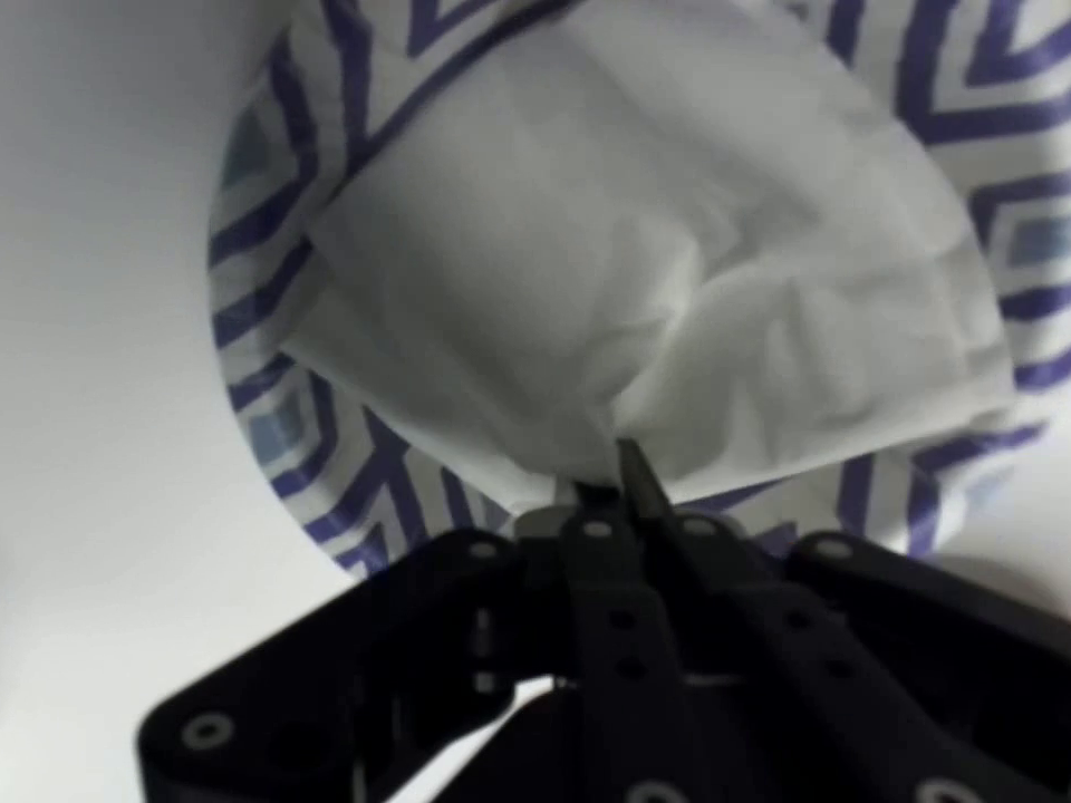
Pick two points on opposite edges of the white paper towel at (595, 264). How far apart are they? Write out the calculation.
Physical span ≈ 13.6 cm
Opposite edges: (287, 350), (936, 170)
Span in the image = √((936 − 287)² + (350 − 170)²) = 673 px
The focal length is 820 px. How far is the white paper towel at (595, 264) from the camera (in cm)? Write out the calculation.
Distance = focal length × physical span / span in the image = 820 × 13.6 / 673 = 16.6 cm
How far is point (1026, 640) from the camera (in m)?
0.100
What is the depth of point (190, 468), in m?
0.191
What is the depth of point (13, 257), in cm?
16.5
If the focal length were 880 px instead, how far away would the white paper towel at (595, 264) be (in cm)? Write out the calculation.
Distance = focal length × physical span / span in the image = 880 × 13.6 / 673 = 17.8 cm
